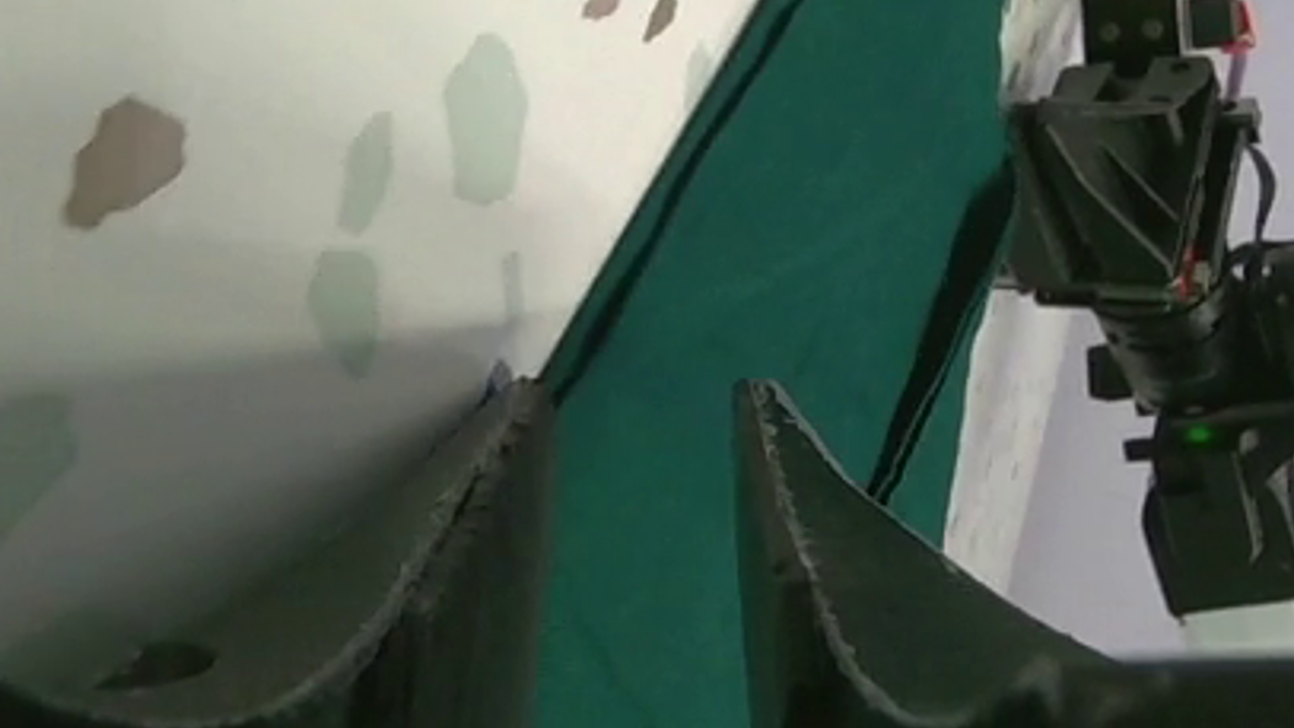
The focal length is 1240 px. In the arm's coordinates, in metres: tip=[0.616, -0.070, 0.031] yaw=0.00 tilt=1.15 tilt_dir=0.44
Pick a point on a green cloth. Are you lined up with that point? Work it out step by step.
Green cloth: at (786, 246)
Where the gripper would land if it went straight down: (541, 360)
Offset right in the picture ≈ 0.079 m
Offset up in the picture ≈ -0.022 m, ignoring height (the point only appears above the landing spot because of the viewpoint)
Picture right, in the arm's axes = (cos(yaw), sin(yaw)) = (cos(0.00), sin(0.00)) = (1.000, 0.000)
Picture up, in the arm's axes = (-sin(yaw), cos(yaw)) = (0.000, 1.000)
Move = offset right × picture right + offset up × picture up = 0.079 × (1.000, 0.000) + (-0.022) × (0.000, 1.000) = (0.079, -0.022) m
Goal = tip + move = (0.616, -0.070) + (0.079, -0.022) = (0.695, -0.092) m
Length of the move = √(0.079² + (-0.022)²) = 0.082 m
Lined up (within 0.02 m)? 0.082 ≥ 0.02, so no
